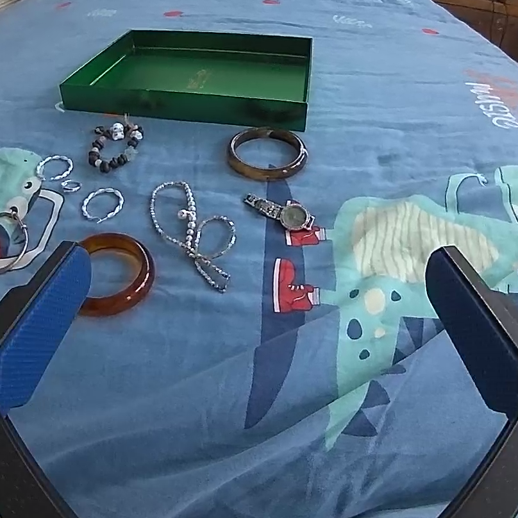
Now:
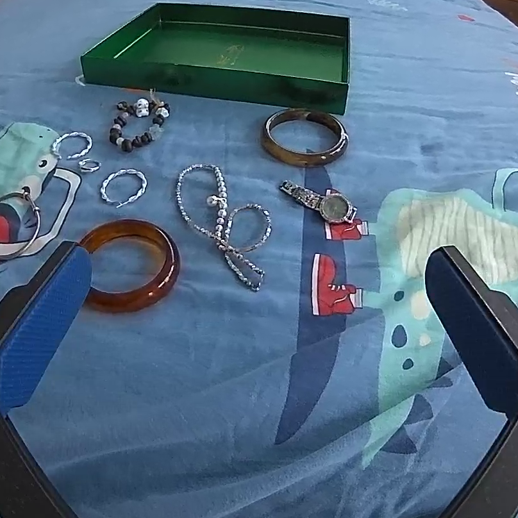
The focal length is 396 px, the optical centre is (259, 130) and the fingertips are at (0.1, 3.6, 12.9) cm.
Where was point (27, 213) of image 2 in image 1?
[16, 231]
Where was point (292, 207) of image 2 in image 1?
[255, 217]
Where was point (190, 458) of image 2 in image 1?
[167, 446]
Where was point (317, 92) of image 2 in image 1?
[279, 111]
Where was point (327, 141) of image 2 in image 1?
[288, 156]
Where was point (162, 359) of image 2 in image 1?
[140, 357]
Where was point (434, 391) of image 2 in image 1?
[388, 377]
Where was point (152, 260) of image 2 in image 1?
[130, 269]
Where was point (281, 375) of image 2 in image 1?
[246, 366]
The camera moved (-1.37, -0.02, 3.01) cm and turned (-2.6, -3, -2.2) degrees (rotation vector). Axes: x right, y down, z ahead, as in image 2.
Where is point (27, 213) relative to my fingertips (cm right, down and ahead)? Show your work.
Same point in image 1: (16, 231)
Lens distortion: too large to triangulate
Depth by eye ~ 27.9 cm
Right of the camera ~ -18.9 cm
Down from the camera ~ 6.8 cm
From the fingertips = (right, down, depth) - fingertips = (-18.9, 6.8, 27.9) - (0.1, 3.6, 12.9) = (-19.0, 3.2, 15.0) cm
Between the fingers? no
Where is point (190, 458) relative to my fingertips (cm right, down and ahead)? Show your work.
Same point in image 1: (167, 446)
Lens distortion: too large to triangulate
Depth by eye ~ 14.8 cm
Right of the camera ~ -3.5 cm
Down from the camera ~ 16.8 cm
From the fingertips = (right, down, depth) - fingertips = (-3.5, 16.8, 14.8) - (0.1, 3.6, 12.9) = (-3.6, 13.2, 1.9) cm
Between the fingers? no
